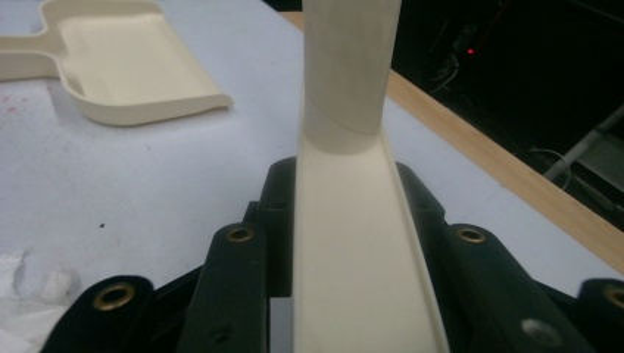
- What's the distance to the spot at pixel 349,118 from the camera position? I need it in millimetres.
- ~95 millimetres
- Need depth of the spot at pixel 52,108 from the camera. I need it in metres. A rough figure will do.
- ~0.21 metres
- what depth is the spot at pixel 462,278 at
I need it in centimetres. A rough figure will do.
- ~6 centimetres
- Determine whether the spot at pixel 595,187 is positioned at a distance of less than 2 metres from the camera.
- Yep
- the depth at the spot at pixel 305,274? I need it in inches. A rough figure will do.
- ~3 inches
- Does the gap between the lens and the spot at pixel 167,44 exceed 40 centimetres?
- Nope
